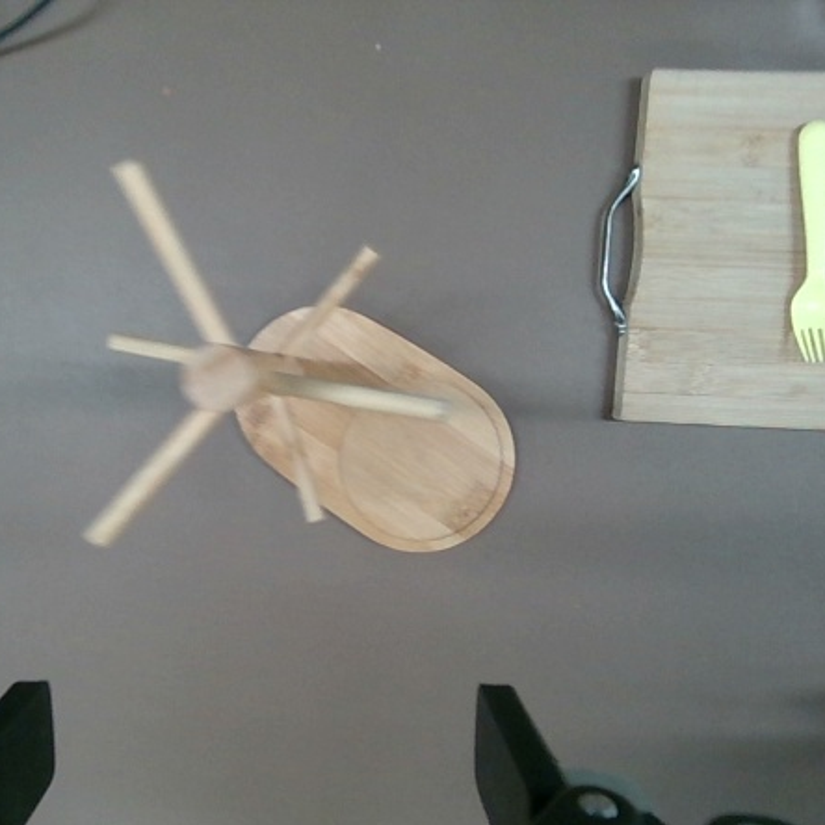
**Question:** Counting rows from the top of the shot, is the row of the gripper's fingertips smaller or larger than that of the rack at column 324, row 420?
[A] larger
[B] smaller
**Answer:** [A] larger

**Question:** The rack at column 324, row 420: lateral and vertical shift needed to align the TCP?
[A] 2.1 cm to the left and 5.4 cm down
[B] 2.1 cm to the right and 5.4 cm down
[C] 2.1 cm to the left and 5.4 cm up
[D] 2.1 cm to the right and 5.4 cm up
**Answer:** [D] 2.1 cm to the right and 5.4 cm up

